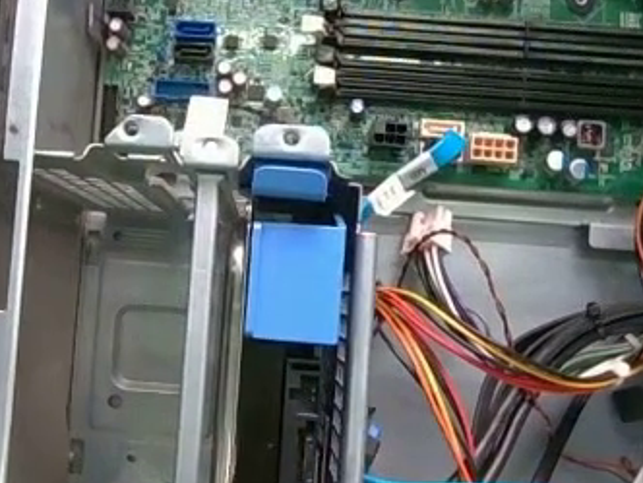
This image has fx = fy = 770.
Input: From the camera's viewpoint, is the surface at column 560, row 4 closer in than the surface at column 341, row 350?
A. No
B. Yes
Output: A. No
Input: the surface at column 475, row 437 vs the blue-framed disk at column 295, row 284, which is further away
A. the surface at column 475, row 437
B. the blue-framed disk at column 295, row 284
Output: A. the surface at column 475, row 437
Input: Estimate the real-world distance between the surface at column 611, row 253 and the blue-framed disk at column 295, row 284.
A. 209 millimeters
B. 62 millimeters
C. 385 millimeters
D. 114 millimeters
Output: A. 209 millimeters
